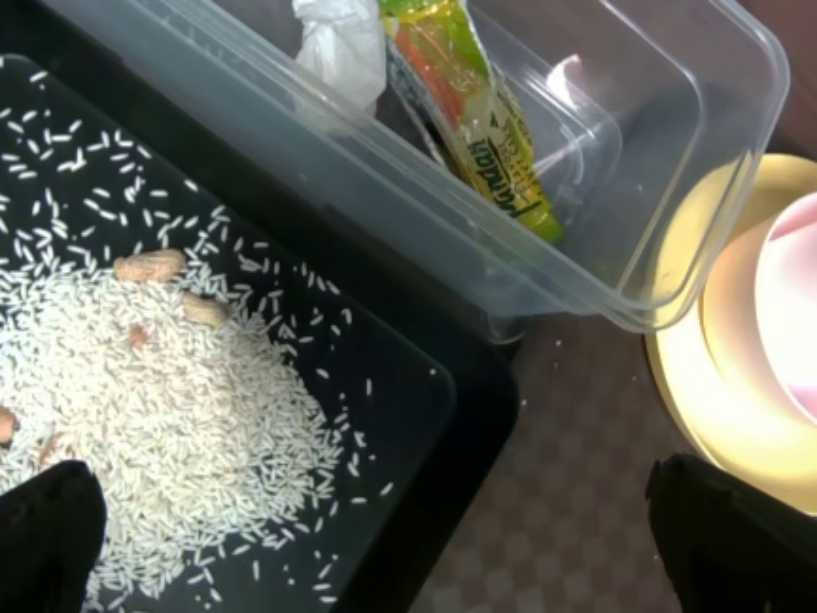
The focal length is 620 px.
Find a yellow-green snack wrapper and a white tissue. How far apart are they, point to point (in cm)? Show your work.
Yellow-green snack wrapper: pixel (449, 84), depth ≈ 27.8 cm
White tissue: pixel (343, 52), depth ≈ 25.2 cm
Offset in the image plane ≈ 4.7 cm
Depth offset = 27.8 - 25.2 = 2.6 cm
Total distance = √(offset in the image plane² + depth offset²) = √(4.7² + 2.6²) = 5.4 cm
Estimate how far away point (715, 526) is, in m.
0.072
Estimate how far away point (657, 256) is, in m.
0.217
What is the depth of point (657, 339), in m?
0.298
